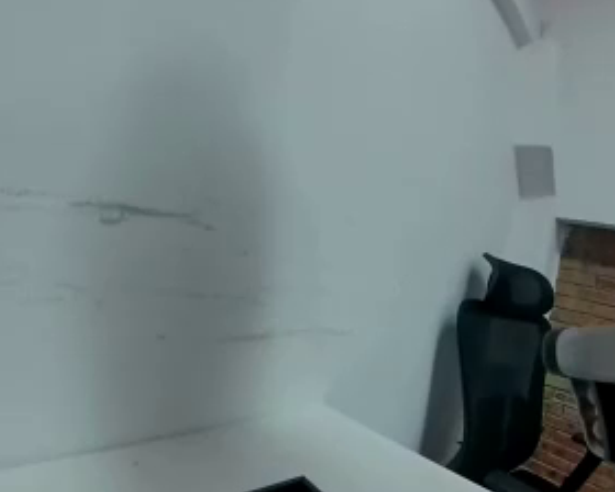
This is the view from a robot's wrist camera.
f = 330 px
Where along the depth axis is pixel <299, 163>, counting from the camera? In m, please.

0.504 m.

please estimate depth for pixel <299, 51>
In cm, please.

49.8 cm.

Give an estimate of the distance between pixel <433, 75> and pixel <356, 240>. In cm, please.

47.1 cm.

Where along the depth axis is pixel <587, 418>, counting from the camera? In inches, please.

6.0 in.

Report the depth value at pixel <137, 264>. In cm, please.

34.7 cm.

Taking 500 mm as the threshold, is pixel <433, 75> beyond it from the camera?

Yes.

